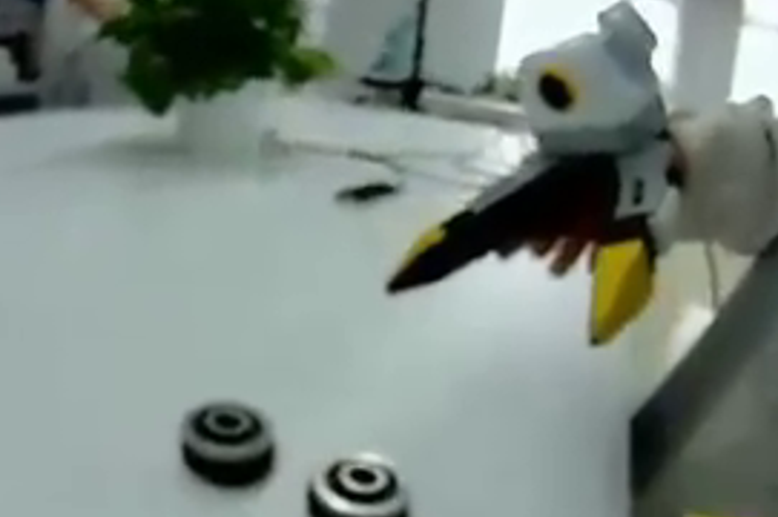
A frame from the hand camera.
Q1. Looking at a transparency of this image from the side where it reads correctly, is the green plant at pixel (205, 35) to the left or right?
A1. left

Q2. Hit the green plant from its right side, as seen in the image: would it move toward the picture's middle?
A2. no

